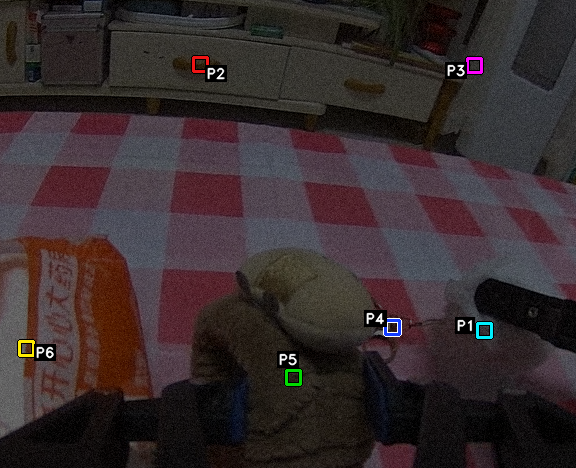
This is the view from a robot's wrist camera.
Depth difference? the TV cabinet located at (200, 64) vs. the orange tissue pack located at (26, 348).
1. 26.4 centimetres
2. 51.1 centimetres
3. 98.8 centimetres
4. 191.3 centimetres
3. 98.8 centimetres
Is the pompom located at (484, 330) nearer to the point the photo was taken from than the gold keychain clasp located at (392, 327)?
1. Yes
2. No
1. Yes
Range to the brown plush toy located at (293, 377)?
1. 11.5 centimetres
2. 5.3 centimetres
1. 11.5 centimetres
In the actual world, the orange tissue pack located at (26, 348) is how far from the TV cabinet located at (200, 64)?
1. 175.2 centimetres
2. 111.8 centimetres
2. 111.8 centimetres
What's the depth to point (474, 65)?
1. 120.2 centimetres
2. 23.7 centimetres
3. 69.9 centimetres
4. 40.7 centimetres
1. 120.2 centimetres
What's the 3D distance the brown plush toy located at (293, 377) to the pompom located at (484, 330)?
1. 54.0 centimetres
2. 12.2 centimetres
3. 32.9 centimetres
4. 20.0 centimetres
2. 12.2 centimetres
